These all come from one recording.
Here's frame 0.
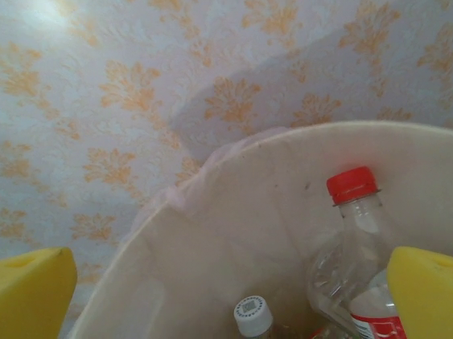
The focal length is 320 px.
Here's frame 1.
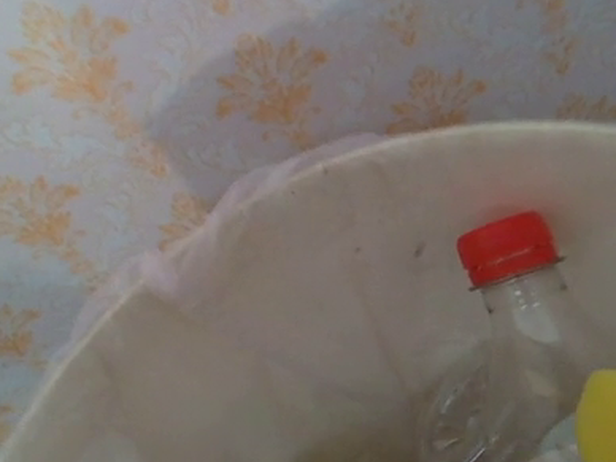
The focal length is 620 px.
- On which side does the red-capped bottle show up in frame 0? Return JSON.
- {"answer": "right"}
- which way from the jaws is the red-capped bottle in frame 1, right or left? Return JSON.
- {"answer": "right"}
